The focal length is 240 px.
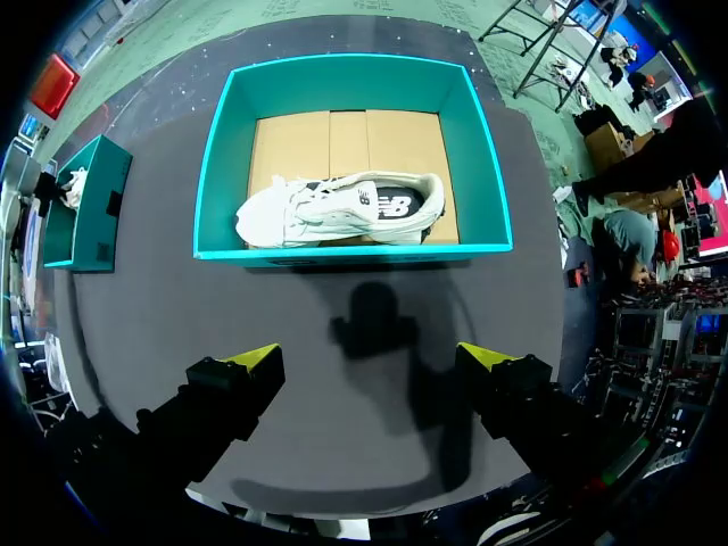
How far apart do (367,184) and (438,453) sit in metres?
0.495

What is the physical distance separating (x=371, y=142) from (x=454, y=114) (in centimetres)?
15.5

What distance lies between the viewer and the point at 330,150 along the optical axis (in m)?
0.378

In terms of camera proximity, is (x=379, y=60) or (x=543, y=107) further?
(x=543, y=107)

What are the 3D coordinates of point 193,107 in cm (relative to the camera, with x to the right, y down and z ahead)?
(-129.5, -114.1, 114.5)

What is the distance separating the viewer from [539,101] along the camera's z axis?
4.509 feet

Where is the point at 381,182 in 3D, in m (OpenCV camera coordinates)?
(0.016, -0.106, 0.310)

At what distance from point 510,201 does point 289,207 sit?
1.308 ft

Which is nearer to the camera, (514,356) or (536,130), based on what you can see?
(514,356)

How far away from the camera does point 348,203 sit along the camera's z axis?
0.267 metres

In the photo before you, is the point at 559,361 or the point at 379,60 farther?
the point at 559,361

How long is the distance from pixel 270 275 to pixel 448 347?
31.4 cm

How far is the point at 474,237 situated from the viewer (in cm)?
33.0

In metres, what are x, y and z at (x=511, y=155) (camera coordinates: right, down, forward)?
(0.307, -0.230, 0.418)

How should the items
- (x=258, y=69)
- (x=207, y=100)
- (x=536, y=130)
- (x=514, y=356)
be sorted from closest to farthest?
(x=258, y=69)
(x=514, y=356)
(x=207, y=100)
(x=536, y=130)

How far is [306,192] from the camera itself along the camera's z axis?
28.9cm

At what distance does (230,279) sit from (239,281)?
0.018 m

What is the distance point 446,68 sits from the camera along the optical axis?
0.277m

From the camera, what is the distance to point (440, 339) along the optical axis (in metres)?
0.371

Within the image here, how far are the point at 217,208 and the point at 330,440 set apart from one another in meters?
0.414

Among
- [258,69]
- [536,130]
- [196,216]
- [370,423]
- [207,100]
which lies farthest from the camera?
[536,130]

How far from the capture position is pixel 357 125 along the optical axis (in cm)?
38.6

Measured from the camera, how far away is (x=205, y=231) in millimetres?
235
